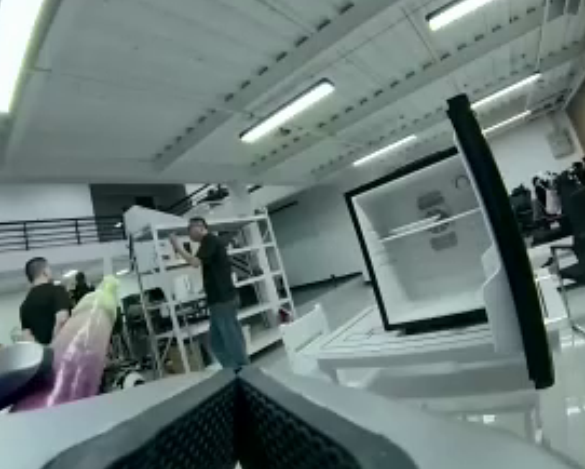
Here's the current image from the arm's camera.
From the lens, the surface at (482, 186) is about 0.47 metres away.
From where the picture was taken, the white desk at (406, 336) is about 1.01 metres away.
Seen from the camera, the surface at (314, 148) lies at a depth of 5.08 metres.
